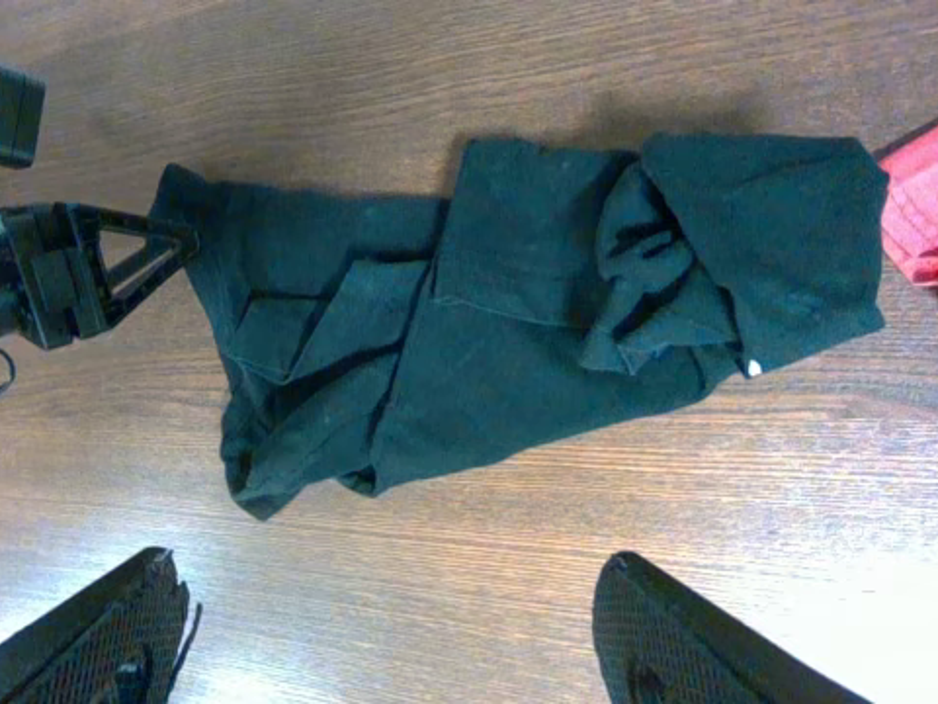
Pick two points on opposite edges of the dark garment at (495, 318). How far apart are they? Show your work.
Real size ≈ 32.5 cm
Opposite edges: (216, 342), (877, 287)
Apparent size = √((877 - 216)² + (342 - 287)²) = 663 px
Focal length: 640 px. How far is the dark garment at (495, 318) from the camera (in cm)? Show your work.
Depth = focal length · real size / apparent size = 640 · 32.5 / 663 = 31.4 cm
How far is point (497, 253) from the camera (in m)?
0.33
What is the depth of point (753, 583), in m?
0.29
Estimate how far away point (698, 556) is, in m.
0.30
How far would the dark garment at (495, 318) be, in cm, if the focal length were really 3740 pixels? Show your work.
Depth = focal length · real size / apparent size = 3740 · 32.5 / 663 = 183.3 cm
